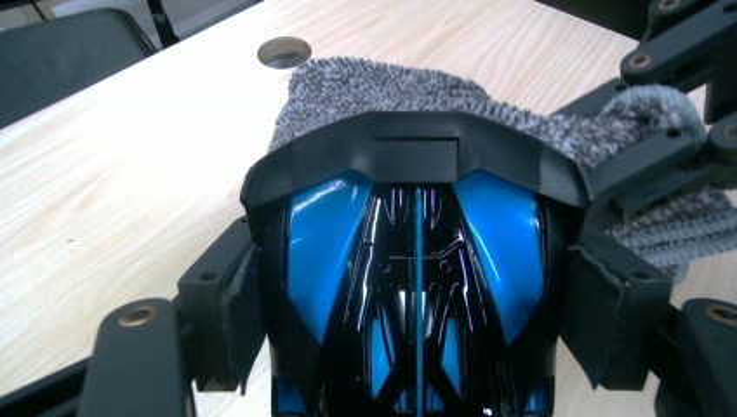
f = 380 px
**In this picture, how far from the camera is the point at x=291, y=261?**
3.0 inches

**Is the point at x=522, y=165 out past 6.2 inches from the camera?**
no

**I'm trying to figure out how much farther back the point at x=2, y=282 is than the point at x=388, y=381. Any idea?**
5.7 inches

